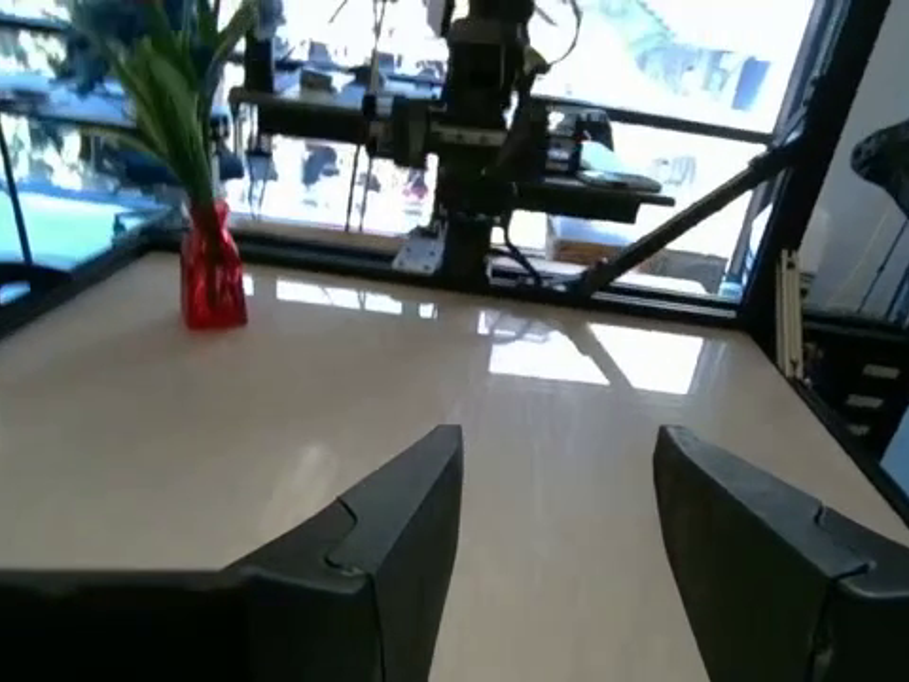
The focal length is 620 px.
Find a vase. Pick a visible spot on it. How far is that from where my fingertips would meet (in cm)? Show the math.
Where the fingertips would meet: pixel (562, 455), depth ≈ 11.0 cm
Vase: pixel (211, 264), depth ≈ 56.0 cm
Forward = object depth - fingertip depth = 56.0 - 11.0 = 45.0 cm
Right of the fingertips ≈ -28.0 cm
Down from the fingertips ≈ -9.6 cm
Total distance = √(forward² + right² + down²) = √(45.0² + (-28.0)² + (-9.6)²) = 53.9 cm
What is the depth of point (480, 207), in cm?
69.3
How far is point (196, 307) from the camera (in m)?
0.56
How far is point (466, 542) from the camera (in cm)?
38.0
